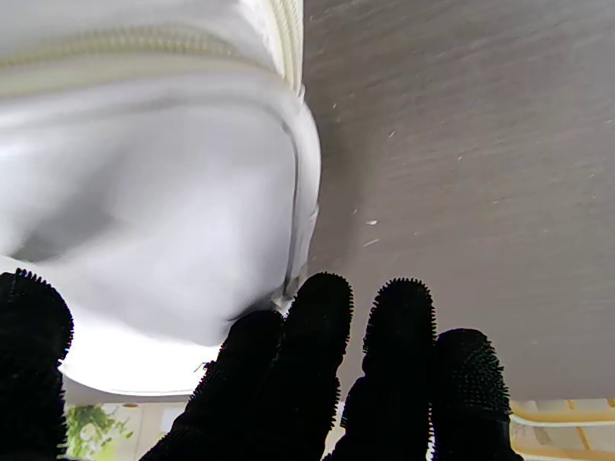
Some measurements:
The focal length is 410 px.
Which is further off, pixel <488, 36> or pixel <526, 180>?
Pixel <526, 180>.
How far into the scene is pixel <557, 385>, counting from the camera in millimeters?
Approx. 435 mm.
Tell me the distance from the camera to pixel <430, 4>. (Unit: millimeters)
Approx. 134 mm.
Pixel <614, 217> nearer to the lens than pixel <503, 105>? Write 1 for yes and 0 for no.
0
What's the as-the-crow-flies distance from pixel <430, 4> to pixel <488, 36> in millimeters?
Approx. 23 mm.
